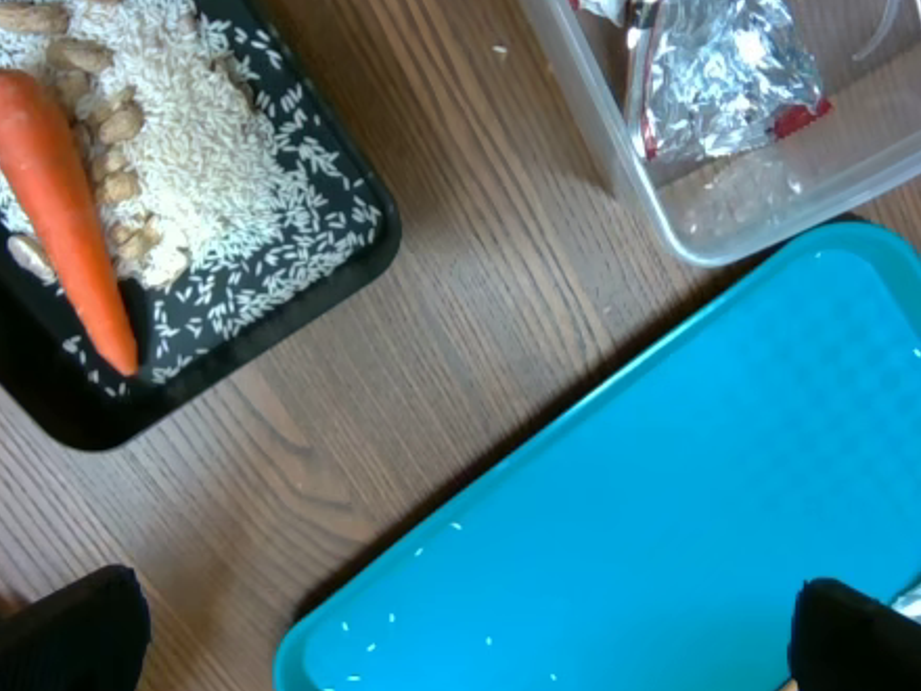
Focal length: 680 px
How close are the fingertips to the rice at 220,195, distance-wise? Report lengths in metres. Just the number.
0.262
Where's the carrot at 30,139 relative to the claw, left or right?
left
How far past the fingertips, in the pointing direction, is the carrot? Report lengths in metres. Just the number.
0.204
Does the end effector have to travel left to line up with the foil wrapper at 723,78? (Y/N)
N.
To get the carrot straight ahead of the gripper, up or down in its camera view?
up
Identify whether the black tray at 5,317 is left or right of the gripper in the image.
left
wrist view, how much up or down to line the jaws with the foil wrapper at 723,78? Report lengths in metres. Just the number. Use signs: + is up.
+0.055
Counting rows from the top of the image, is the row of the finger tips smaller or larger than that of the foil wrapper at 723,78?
Larger.
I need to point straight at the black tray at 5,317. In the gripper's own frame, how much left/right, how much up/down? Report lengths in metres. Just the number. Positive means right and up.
-0.214, -0.045
